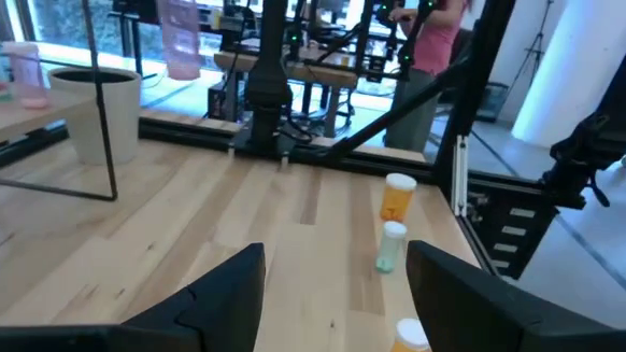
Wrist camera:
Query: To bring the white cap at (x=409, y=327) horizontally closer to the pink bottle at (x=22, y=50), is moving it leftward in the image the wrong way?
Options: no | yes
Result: no
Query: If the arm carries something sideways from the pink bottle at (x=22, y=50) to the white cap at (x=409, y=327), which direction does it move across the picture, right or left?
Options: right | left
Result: right
